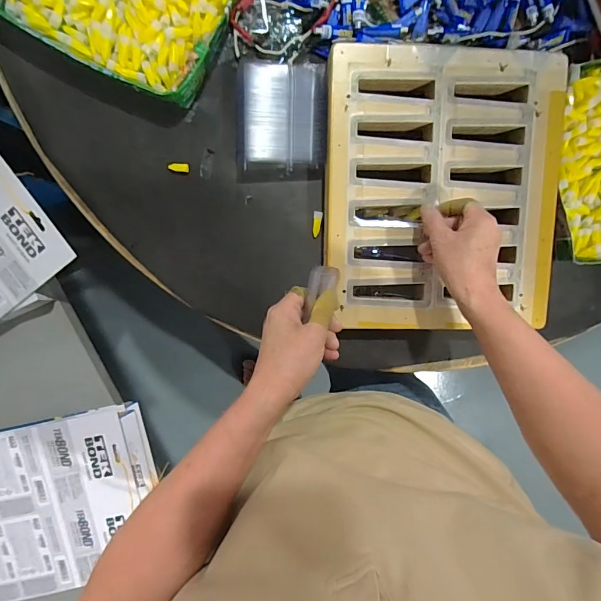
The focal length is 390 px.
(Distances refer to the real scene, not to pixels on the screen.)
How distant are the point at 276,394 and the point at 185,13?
0.440m

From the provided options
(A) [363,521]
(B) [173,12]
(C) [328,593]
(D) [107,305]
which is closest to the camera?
(C) [328,593]

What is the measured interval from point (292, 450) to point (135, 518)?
14.3 cm

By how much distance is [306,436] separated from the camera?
0.382 meters

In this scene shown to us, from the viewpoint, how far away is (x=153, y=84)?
0.472m

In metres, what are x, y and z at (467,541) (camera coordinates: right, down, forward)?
(0.094, 0.136, 0.222)

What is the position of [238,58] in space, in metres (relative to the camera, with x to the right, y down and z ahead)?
(-0.075, -0.296, 0.479)

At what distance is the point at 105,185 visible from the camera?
497 mm

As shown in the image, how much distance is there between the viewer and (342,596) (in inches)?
8.32

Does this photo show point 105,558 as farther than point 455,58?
No

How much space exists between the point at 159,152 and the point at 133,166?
37 millimetres

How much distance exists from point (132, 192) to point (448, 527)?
19.04 inches

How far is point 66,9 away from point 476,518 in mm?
636

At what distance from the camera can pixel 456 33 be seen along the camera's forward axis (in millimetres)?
486

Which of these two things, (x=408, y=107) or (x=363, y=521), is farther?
(x=408, y=107)

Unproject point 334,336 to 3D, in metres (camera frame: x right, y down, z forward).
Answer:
(0.037, 0.039, 0.421)

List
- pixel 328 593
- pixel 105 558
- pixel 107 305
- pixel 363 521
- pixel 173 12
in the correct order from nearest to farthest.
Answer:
pixel 328 593, pixel 363 521, pixel 105 558, pixel 173 12, pixel 107 305

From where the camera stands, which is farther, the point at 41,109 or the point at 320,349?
the point at 41,109

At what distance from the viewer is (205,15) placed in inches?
17.85

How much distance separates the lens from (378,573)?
0.704 ft

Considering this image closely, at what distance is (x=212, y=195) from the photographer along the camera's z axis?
50.3 cm

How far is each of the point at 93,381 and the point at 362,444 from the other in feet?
1.293

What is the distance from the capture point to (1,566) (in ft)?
1.723
